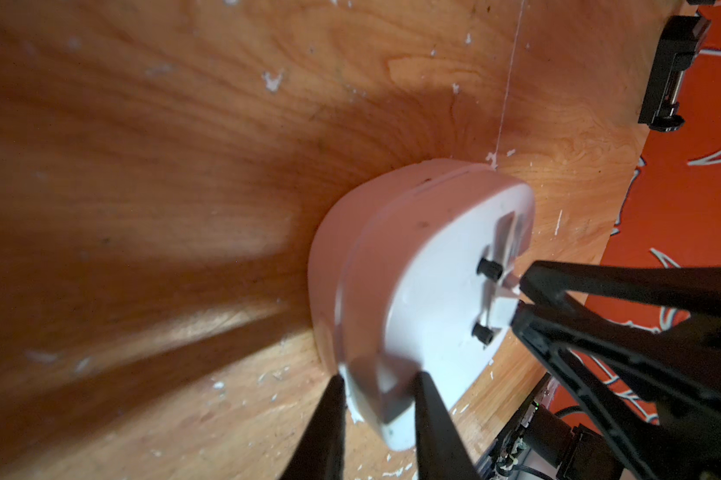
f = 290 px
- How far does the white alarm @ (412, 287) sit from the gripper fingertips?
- 3.7 cm
